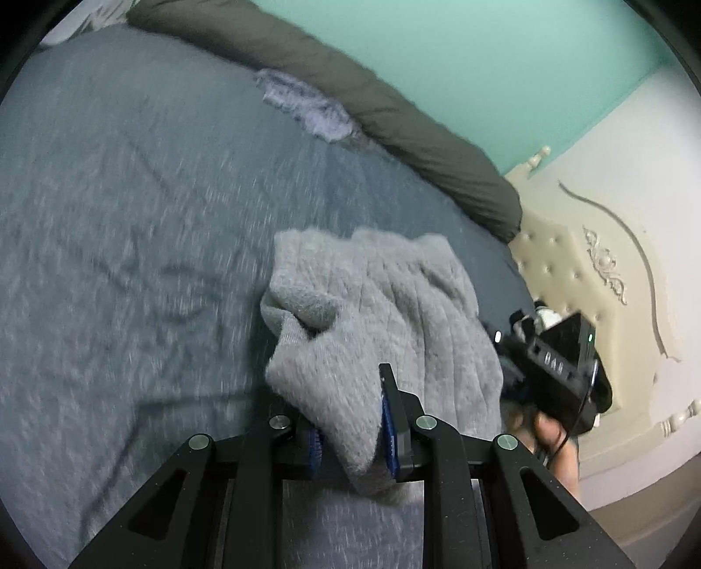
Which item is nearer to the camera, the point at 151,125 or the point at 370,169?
the point at 151,125

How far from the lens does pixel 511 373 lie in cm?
24.0

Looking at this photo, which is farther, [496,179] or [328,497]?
[496,179]

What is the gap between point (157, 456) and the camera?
0.409ft

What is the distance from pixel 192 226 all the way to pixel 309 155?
1.044 ft

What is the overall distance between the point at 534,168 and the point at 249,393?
1.610m

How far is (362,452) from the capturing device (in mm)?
77

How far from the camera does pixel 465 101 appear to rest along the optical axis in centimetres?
89.9

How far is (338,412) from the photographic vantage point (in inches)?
3.21

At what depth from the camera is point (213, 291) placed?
22.1 cm

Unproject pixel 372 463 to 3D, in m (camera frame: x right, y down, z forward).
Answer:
(0.007, 0.055, 0.078)

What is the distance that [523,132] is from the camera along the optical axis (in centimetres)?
98.1

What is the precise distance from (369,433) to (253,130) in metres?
0.492

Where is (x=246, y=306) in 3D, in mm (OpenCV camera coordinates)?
(-98, 8, 237)

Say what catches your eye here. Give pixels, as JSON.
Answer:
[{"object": "grey garment", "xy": [377, 306]}]

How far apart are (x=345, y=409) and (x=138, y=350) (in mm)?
175

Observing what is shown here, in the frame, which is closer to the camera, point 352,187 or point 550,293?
point 352,187

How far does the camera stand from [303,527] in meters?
0.154
